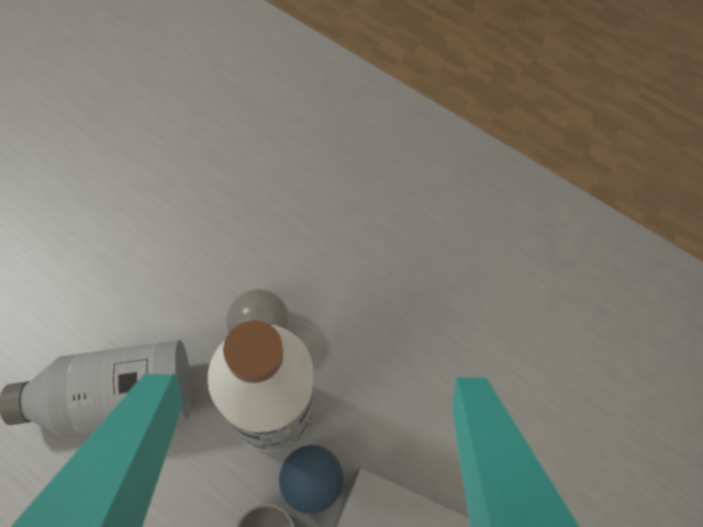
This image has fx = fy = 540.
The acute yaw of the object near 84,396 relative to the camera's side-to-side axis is 10°.
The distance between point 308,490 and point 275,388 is 11.7 centimeters.
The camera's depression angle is 64°.
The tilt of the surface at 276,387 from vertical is 27°.
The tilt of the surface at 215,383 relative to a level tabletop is 63°.
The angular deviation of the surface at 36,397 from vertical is 54°.
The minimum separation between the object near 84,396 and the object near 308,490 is 8.0 centimeters.
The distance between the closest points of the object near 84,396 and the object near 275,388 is 3.2 centimeters.
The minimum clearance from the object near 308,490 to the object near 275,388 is 0.7 centimeters.
